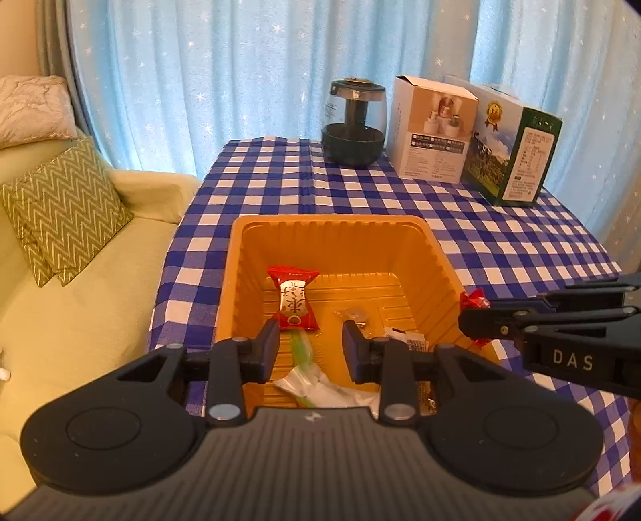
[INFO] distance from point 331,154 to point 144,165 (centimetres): 87
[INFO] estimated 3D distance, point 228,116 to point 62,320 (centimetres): 80
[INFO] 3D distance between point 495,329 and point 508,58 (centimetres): 79
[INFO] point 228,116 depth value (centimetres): 86
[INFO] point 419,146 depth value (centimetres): 50
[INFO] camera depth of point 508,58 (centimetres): 53
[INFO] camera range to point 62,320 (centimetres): 61
